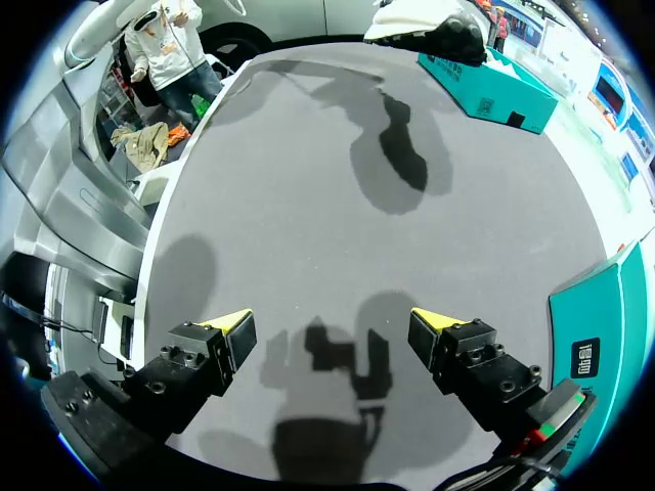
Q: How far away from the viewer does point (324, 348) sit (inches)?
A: 8.0in
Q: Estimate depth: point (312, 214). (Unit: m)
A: 0.277m
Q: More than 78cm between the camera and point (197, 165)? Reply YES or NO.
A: NO
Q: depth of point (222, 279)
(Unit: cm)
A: 24.7cm
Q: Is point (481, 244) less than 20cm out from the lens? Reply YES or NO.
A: NO
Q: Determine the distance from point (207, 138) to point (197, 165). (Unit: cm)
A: 8.7cm
